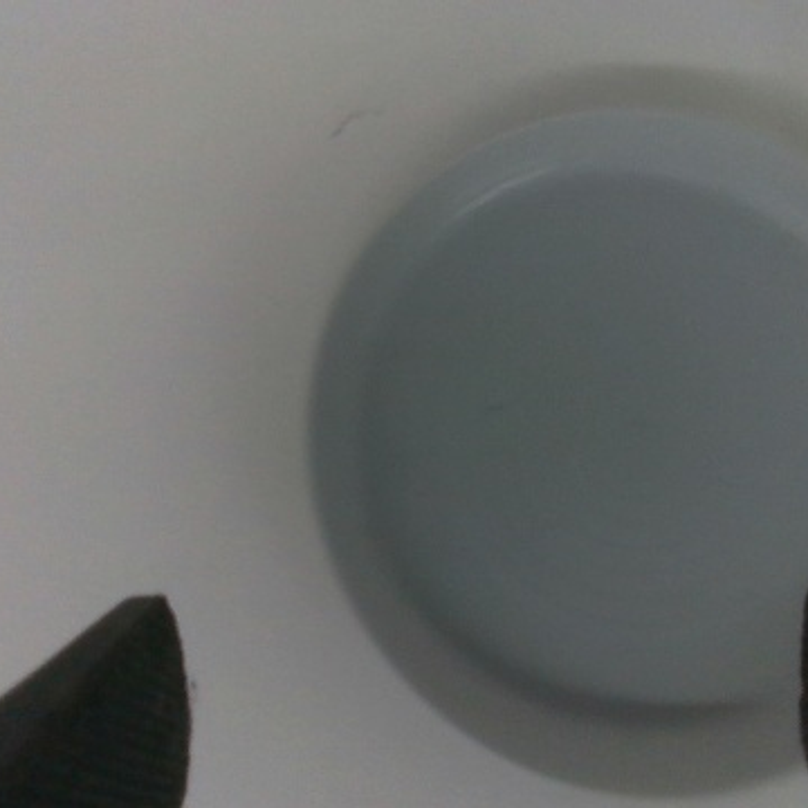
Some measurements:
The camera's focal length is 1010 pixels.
What's the distance from my viewpoint to the grey bowl at [647, 438] in centimetres? Roughly is fine. Digits only.
=> 29
Is the robot's tool lined up with the grey bowl at [647, 438], allowing 3 centimetres of error? (Y/N)
=> N
